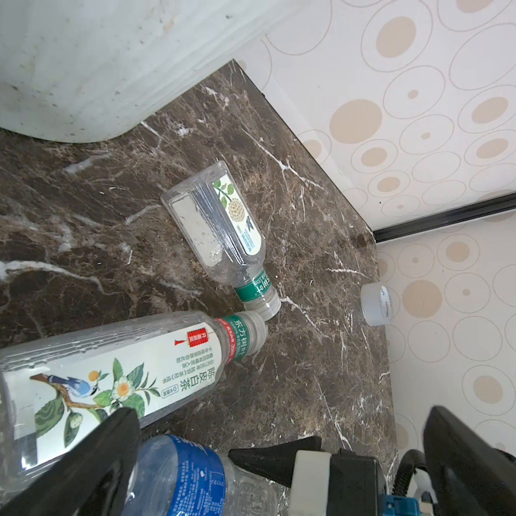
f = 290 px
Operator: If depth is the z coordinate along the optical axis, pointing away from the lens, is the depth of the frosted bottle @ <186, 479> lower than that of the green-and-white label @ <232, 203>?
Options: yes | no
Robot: yes
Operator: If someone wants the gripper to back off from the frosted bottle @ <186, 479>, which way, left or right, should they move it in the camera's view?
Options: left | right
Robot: right
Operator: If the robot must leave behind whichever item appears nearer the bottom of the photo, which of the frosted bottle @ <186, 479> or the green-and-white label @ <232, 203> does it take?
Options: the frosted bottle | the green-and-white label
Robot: the green-and-white label
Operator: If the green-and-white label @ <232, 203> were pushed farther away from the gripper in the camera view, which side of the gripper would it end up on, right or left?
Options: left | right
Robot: left
